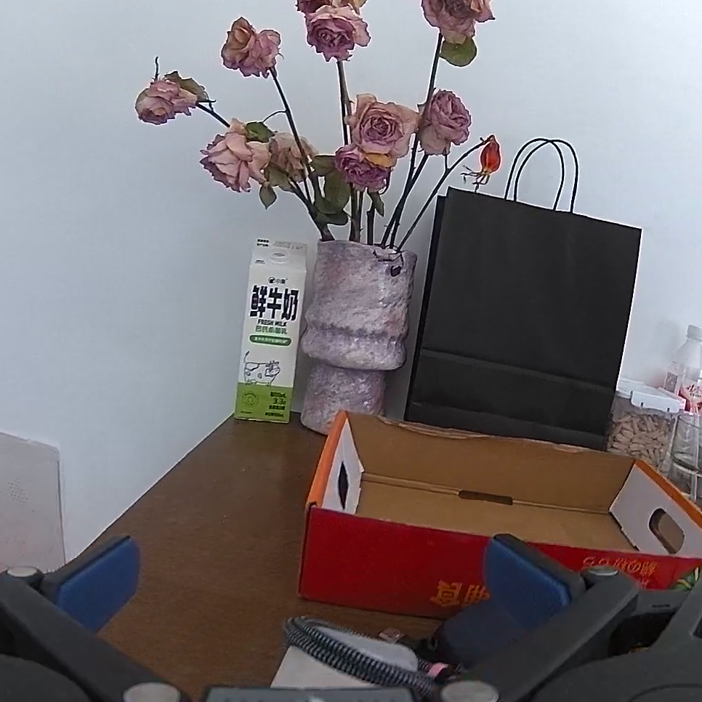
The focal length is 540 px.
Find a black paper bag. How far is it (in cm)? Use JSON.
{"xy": [528, 291], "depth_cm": 58.7}
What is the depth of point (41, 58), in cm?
70.8
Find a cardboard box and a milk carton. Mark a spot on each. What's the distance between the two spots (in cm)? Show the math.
Cardboard box: at (408, 503), depth ≈ 49.6 cm
Milk carton: at (270, 340), depth ≈ 66.0 cm
Difference in the image plane ≈ 22.1 cm
Depth difference = 66.0 - 49.6 = 16.4 cm
Distance = √(difference in the image plane² + depth difference²) = √(22.1² + 16.4²) = 27.5 cm
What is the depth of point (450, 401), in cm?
62.5
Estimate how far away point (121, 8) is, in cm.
66.8
